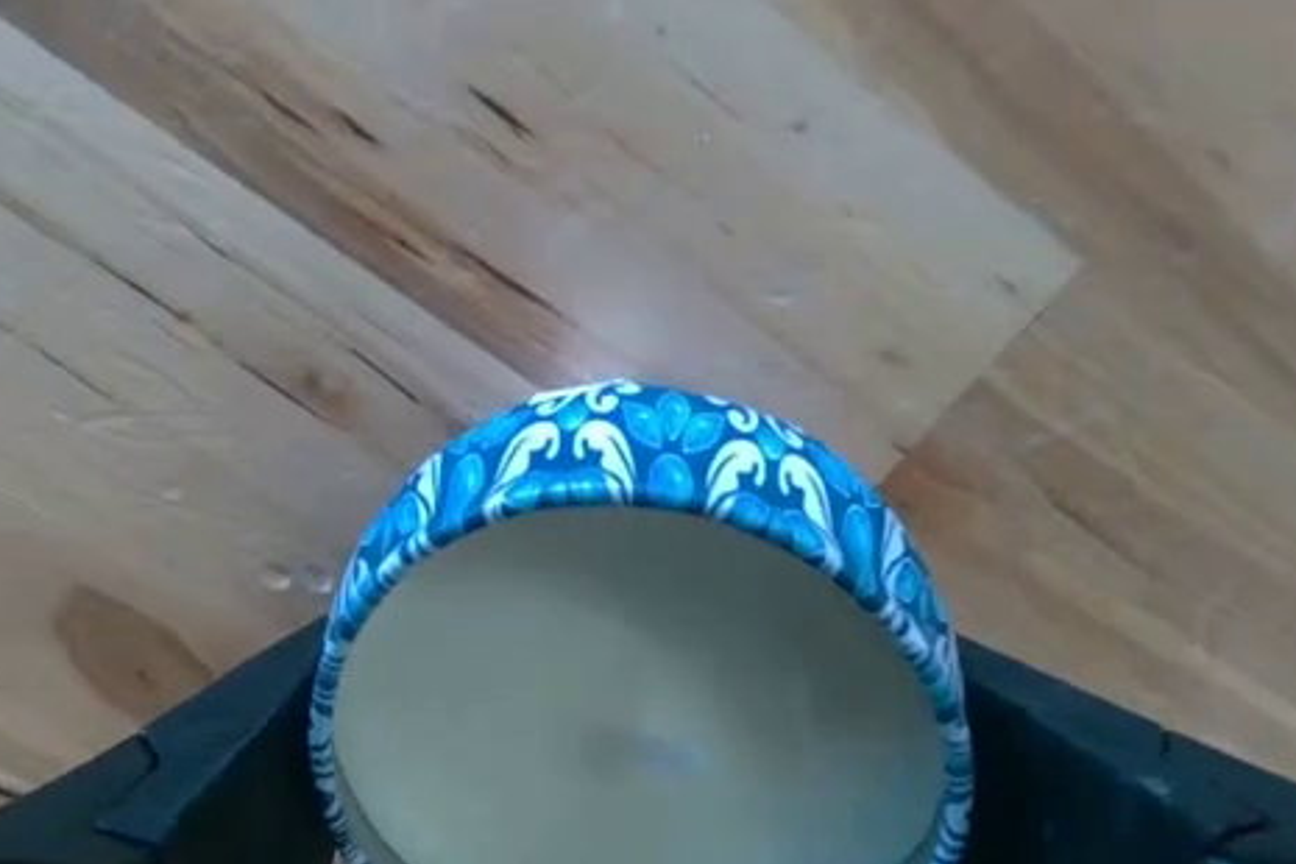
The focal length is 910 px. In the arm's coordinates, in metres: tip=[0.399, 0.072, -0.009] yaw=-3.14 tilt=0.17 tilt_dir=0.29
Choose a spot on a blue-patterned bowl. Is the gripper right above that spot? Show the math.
Blue-patterned bowl: at (639, 689)
Spot straight below the gripper: (640, 652)
Gap right in the image ~ 0.000 m
Gap up in the image ~ 0.005 m (as if seen from straight overhead; perspective puts the point's pixel below the landing spot)
Image right, in the arm's axes = (cos(yaw), sin(yaw)) = (cos(-3.14), sin(-3.14)) = (-1.000, -0.002)
Image up, in the arm's axes = (-sin(yaw), cos(yaw)) = (0.002, -1.000)
Move = gap right * image right + gap up * image up = 0.000 * (-1.000, -0.002) + 0.005 * (0.002, -1.000) = (0.000, -0.005) m
Goal = tip + move = (0.399, 0.072) + (0.000, -0.005) = (0.399, 0.067) m
Length of the move = sqrt(0.000**2 + (-0.005)**2) = 0.005 m
Lined up (within 0.02 m)? 0.005 < 0.02, so yes
